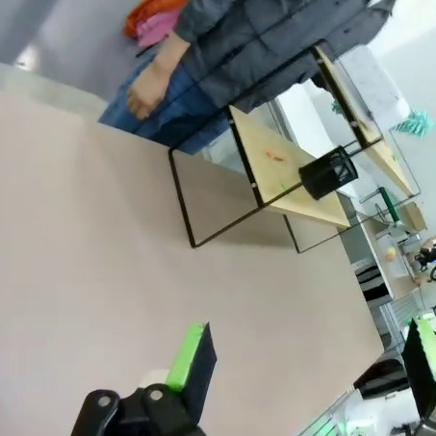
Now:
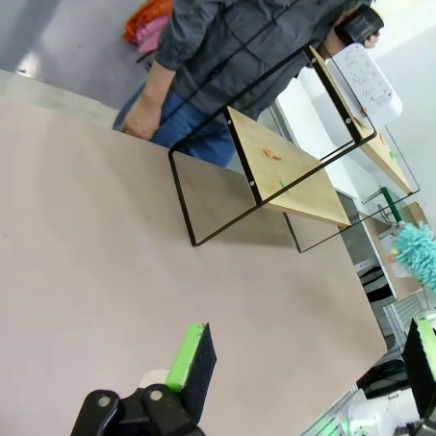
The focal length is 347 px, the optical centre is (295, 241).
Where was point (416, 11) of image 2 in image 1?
[418, 11]
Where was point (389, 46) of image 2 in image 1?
[390, 46]
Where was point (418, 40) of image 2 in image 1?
[419, 40]
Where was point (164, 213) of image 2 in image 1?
[163, 213]
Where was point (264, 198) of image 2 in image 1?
[265, 201]
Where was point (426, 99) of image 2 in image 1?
[426, 99]
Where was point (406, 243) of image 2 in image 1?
moved
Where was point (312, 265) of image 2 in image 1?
[310, 265]
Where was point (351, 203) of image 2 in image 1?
[349, 202]
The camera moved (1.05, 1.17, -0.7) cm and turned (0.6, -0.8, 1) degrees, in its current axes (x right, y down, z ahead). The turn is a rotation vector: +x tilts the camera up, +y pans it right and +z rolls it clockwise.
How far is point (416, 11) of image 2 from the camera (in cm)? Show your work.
In image 1: (418, 11)
Lens distortion: too large to triangulate
Depth by eye ≈ 155.9 cm
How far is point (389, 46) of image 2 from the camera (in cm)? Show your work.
In image 1: (390, 46)
Lens distortion: too large to triangulate
Depth by eye ≈ 175.8 cm
